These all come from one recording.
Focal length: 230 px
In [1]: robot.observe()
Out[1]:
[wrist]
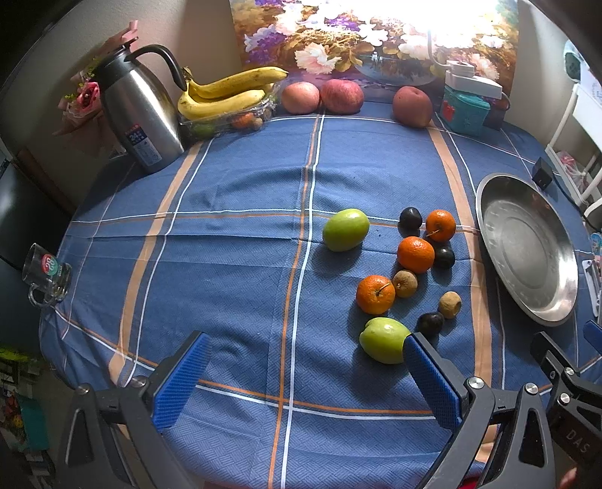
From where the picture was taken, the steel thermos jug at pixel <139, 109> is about 24.8 centimeters away.
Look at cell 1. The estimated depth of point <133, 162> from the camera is 40.1 centimeters.
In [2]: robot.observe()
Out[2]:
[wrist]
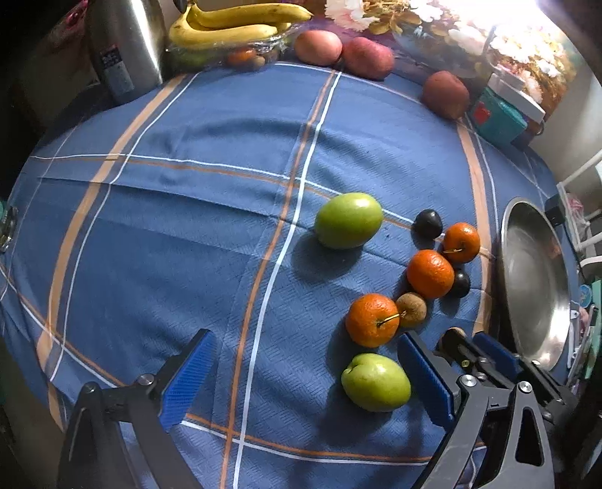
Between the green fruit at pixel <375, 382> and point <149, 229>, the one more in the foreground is the green fruit at pixel <375, 382>.
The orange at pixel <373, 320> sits 14.0 centimeters from the camera.
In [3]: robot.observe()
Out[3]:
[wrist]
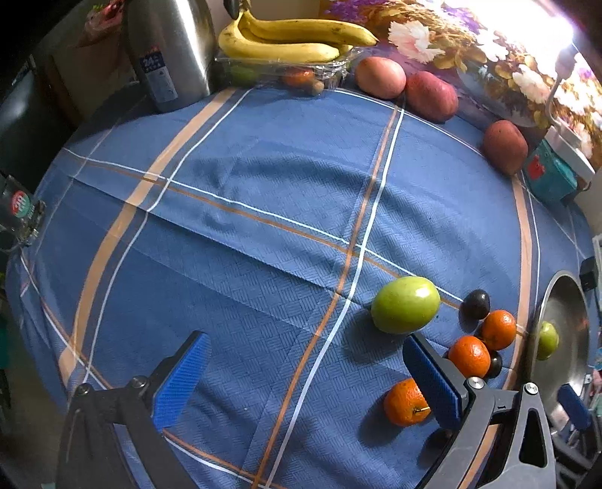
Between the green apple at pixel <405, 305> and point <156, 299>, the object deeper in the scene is point <156, 299>.
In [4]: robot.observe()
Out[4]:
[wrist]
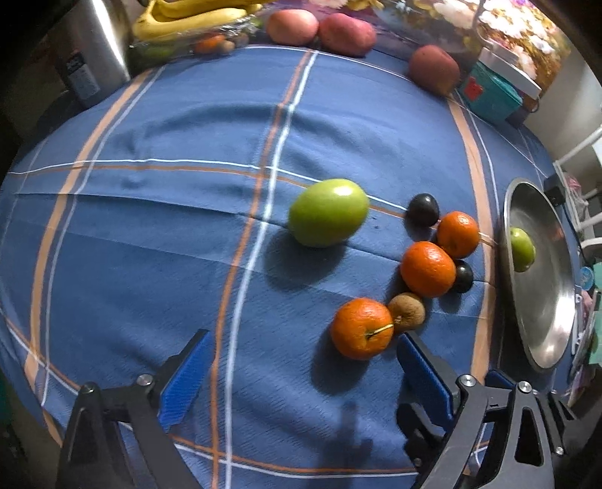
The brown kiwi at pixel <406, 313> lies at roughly 13.1 centimeters from the camera.
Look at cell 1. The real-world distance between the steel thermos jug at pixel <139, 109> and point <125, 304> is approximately 32.1 centimeters.
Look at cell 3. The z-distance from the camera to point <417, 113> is 24.4 centimeters.
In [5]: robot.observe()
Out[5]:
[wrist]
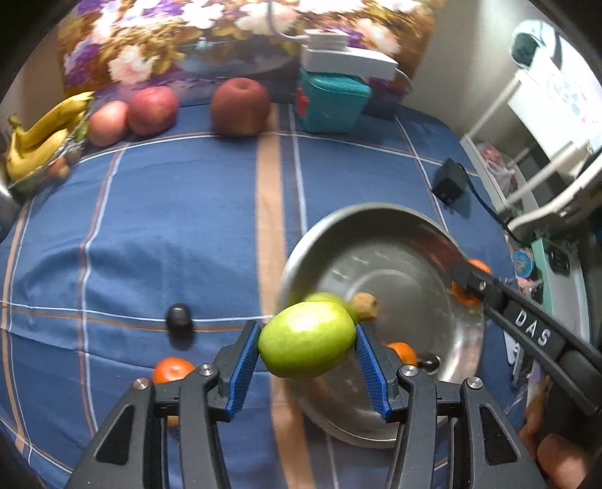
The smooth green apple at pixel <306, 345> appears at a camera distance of 9.9 centimeters.
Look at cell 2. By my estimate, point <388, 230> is 18.8 centimeters from the camera.
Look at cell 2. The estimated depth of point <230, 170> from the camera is 18.6 centimeters.
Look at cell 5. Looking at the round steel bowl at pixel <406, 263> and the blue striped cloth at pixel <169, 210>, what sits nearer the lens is the blue striped cloth.
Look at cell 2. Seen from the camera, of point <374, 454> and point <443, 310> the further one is point <443, 310>.
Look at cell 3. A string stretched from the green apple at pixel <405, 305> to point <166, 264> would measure 18.9 centimeters.
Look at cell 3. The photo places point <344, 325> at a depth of 16.4 centimeters.
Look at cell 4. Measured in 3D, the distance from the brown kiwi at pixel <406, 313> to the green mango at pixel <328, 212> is 7.7 centimeters.
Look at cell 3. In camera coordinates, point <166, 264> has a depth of 17.3 centimeters.
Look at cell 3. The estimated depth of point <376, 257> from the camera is 18.0 centimeters.
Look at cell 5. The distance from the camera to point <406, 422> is 5.2 centimeters.
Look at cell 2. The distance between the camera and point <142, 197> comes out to 17.1 centimeters.
